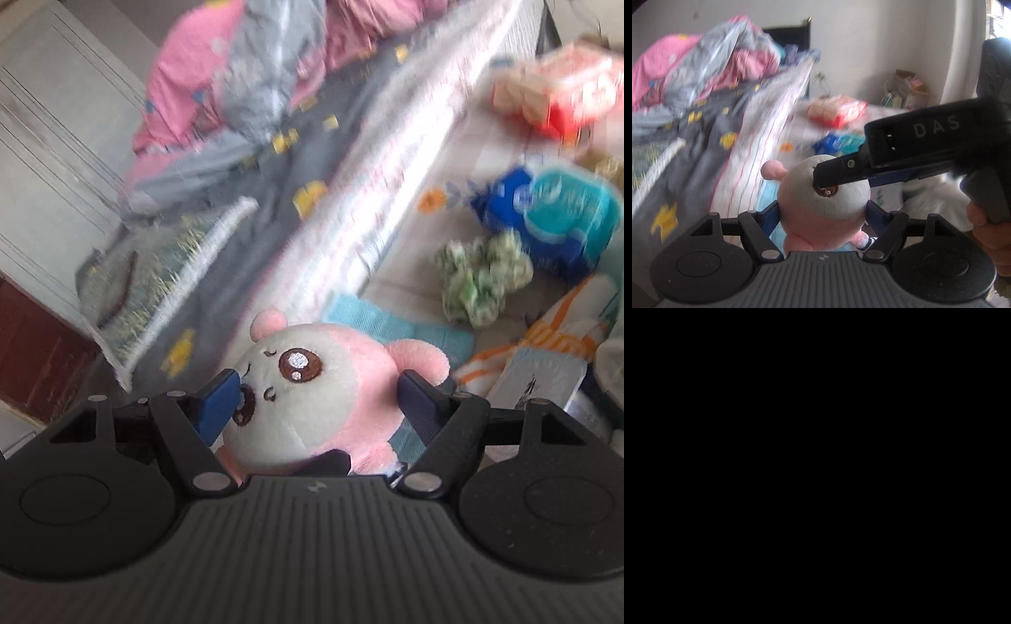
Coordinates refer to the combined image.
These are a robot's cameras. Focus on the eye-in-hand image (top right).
**Question:** Is the spot at pixel <853, 76> in front of the spot at pixel <717, 29>, as seen from the camera?
**Answer:** no

**Question:** which is nearer, the spot at pixel <707, 103> or the spot at pixel <846, 138>
**Answer:** the spot at pixel <846, 138>

**Question:** In this picture, how far from the camera is the spot at pixel <960, 74>?
**Answer:** around 1.197 meters

**Question:** Where along the depth axis is the spot at pixel <878, 104>, counting from the camera?
**Answer:** around 1.958 meters

**Question:** The spot at pixel <770, 20> — depth?
**Answer:** around 1.424 meters

**Question:** Compute the norm of the vector from the spot at pixel <770, 20> to the spot at pixel <878, 104>.
**Answer:** around 1.627 meters

